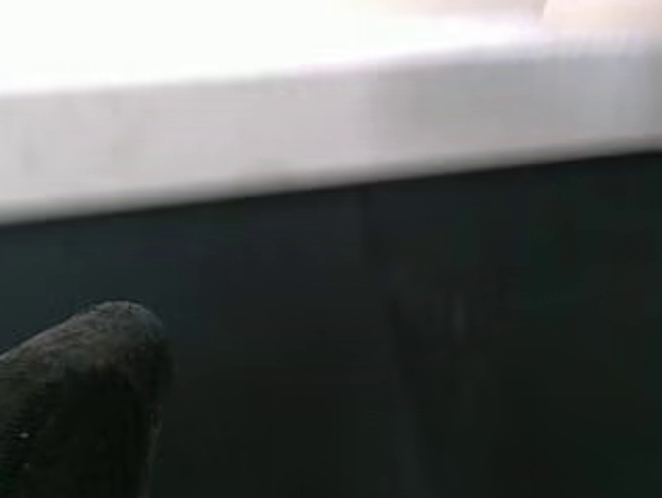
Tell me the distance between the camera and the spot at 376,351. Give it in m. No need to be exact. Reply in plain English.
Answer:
The distance between the lens and the spot at 376,351 is 0.19 meters.
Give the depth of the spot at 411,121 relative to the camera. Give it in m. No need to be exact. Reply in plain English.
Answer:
Along the camera's viewing axis, the spot at 411,121 is 0.20 meters out.
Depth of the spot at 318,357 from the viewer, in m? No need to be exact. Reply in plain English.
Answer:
From the look of it, the spot at 318,357 is 0.18 meters from the camera.
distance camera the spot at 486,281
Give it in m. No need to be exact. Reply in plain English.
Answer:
The estimated depth of the spot at 486,281 from the camera is 0.20 meters.
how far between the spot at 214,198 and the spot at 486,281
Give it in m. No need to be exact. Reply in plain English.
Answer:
The segment joining the spot at 214,198 and the spot at 486,281 has a length of 0.07 meters.
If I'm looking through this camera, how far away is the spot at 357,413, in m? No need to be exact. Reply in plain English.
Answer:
The spot at 357,413 is at a depth of 0.18 meters.
